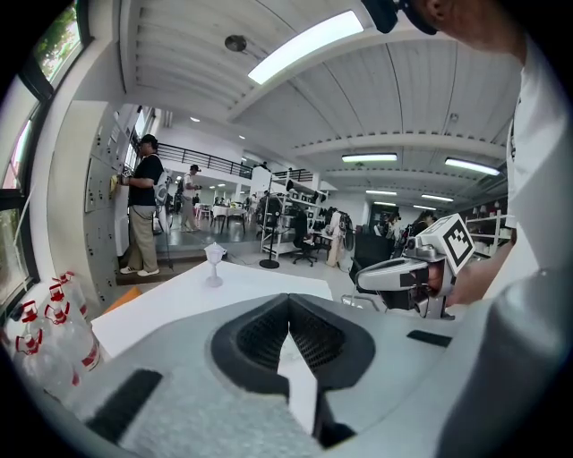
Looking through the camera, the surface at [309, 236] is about 3.36 m away.
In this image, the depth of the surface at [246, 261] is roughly 2.60 m.
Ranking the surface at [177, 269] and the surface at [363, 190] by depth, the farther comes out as the surface at [363, 190].
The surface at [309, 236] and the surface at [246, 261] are 1.63 m apart.
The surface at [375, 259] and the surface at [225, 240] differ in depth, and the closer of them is the surface at [375, 259].
